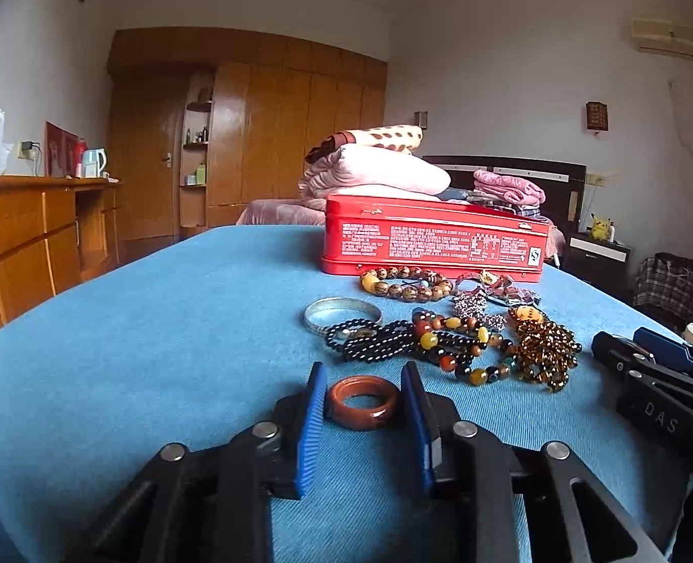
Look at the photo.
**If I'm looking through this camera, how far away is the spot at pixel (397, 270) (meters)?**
Around 0.282 meters.

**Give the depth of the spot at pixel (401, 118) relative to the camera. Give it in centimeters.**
Maybe 360.7 centimeters.

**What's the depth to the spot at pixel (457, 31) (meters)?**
Roughly 2.571 meters.

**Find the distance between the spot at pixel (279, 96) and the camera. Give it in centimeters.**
313.4 centimeters, roughly.

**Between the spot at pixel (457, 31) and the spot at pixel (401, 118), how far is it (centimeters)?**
140.9 centimeters or so.

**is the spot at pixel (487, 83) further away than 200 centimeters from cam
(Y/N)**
Y

